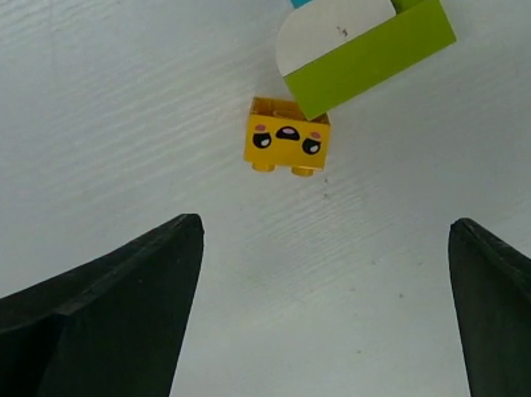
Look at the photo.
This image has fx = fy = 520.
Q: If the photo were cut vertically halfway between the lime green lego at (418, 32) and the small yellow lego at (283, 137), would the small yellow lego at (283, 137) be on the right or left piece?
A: left
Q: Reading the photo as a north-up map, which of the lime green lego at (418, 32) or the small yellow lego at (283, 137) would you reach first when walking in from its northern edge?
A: the lime green lego
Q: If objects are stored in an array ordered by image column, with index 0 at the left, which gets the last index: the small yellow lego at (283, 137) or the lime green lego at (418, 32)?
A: the lime green lego
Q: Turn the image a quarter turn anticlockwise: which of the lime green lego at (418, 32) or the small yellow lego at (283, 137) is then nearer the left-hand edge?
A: the lime green lego
